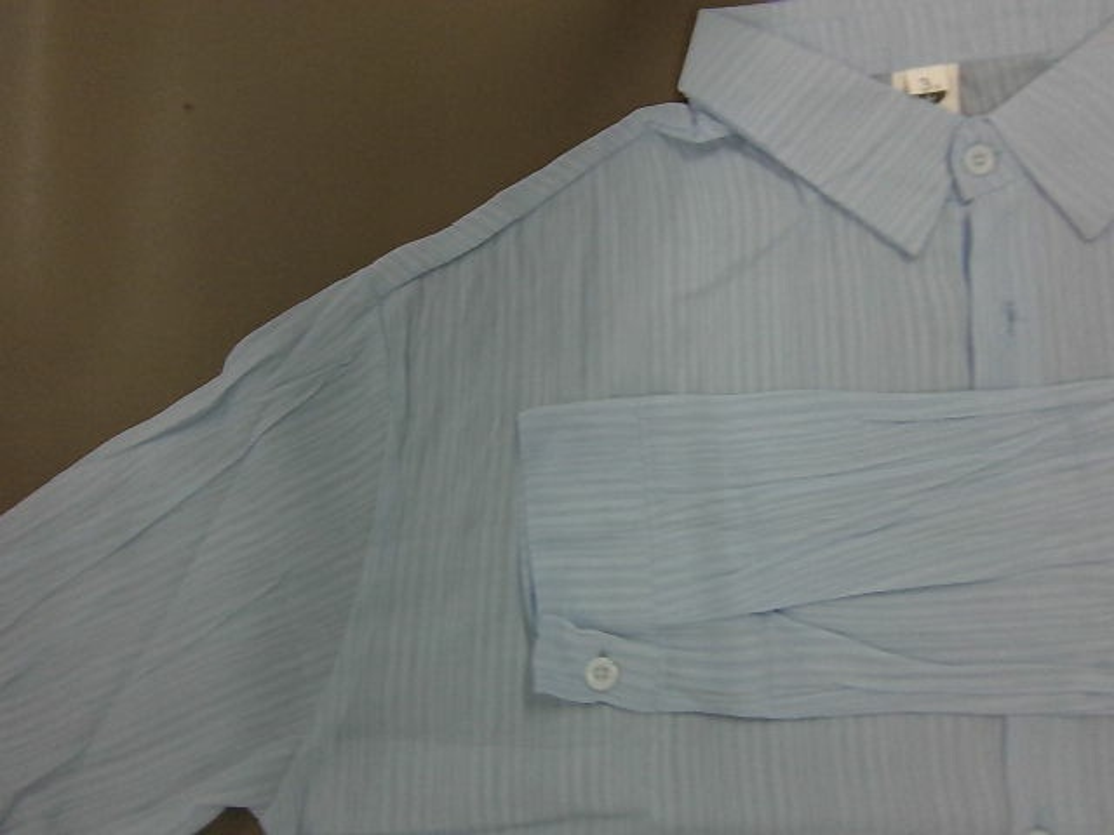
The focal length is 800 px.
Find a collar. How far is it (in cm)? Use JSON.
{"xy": [778, 70], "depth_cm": 33.5}
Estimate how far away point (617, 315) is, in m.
0.33
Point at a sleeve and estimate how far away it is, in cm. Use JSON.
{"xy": [771, 555], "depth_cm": 30.7}
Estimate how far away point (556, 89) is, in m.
0.36
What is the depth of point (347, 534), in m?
0.33
